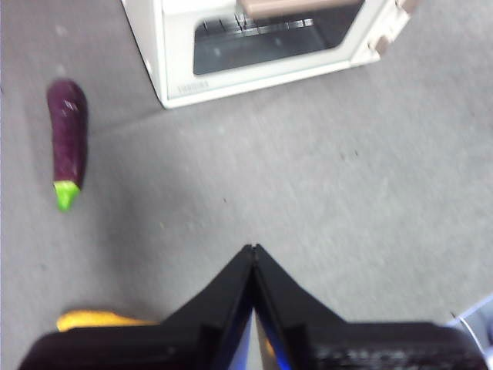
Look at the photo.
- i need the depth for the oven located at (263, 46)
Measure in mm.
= 474
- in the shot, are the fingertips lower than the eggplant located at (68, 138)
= yep
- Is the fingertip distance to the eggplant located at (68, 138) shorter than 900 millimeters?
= yep
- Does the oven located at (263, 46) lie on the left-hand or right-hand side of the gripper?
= right
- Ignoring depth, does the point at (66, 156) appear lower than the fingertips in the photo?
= nope
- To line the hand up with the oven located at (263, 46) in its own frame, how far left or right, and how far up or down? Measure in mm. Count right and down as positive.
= 14, -81
